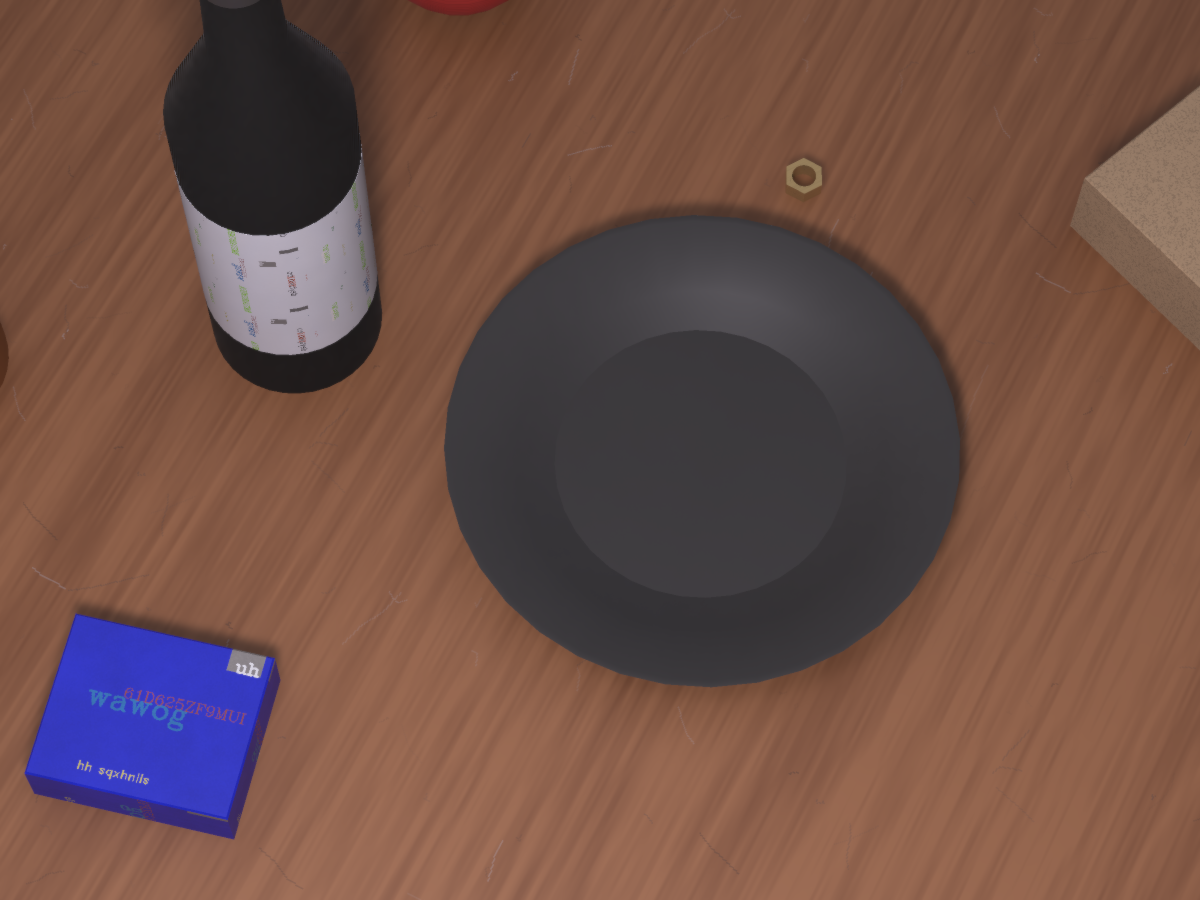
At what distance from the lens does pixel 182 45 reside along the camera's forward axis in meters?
1.481

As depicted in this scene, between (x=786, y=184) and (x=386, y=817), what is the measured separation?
344 mm

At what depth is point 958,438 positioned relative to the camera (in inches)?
54.22

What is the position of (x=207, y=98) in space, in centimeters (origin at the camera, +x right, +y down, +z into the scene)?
(-15.0, -13.4, 121.6)

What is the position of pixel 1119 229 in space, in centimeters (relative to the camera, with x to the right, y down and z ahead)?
(23.0, -9.8, 140.8)

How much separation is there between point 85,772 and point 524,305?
28.2 centimetres

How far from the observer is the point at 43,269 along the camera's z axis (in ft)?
4.703

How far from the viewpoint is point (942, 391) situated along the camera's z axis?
4.548ft

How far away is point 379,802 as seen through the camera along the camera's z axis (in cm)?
133.3

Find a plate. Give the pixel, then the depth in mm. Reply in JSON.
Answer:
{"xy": [702, 451], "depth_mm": 1395}

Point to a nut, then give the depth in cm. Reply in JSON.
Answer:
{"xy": [806, 170], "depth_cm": 145.2}

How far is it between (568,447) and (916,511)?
0.155 meters

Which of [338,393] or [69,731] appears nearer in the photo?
[69,731]

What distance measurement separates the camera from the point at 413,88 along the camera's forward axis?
1.473 meters

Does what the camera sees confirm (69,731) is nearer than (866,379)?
Yes

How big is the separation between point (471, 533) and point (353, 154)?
7.24 inches

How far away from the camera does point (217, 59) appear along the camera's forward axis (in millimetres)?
1198

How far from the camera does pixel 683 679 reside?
1.332 meters

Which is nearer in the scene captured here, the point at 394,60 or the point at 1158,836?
the point at 1158,836
